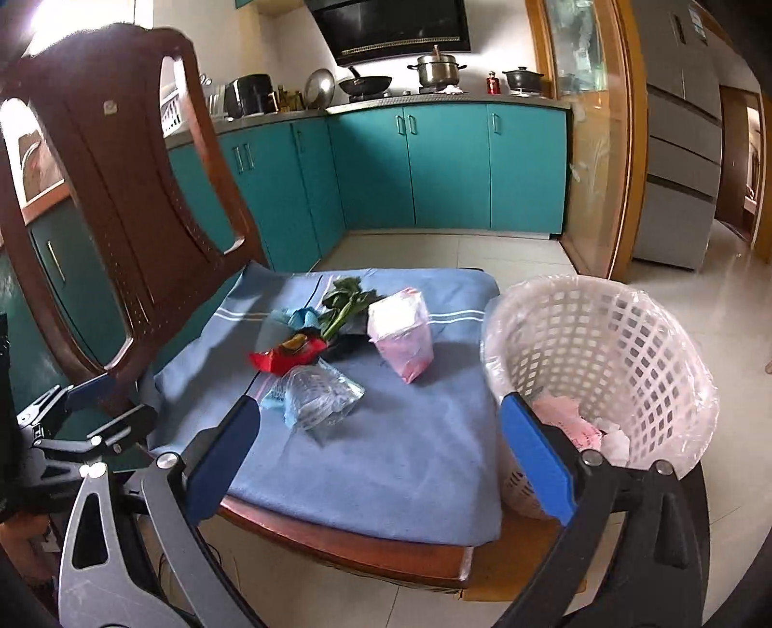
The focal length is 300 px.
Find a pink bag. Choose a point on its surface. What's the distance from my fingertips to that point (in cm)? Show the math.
Where the fingertips would meet: at (384, 395), depth: about 12.9 cm
Pink bag: at (403, 341), depth: about 28.0 cm
Ahead = object depth - fingertip depth = 28.0 - 12.9 = 15.1 cm
Right of the fingertips: about 1.9 cm
Down from the fingertips: about -1.1 cm
Distance = sqrt(ahead^2 + right^2 + down^2) = sqrt(15.1^2 + 1.9^2 + (-1.1)^2) = 15.3 cm
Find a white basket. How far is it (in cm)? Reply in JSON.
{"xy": [627, 338], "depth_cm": 29.6}
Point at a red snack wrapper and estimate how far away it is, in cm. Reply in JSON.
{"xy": [285, 360], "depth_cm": 31.5}
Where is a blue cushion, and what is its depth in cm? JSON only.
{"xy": [410, 464], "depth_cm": 22.0}
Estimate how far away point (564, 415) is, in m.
0.31
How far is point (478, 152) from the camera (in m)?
1.26
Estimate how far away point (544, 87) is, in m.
1.17
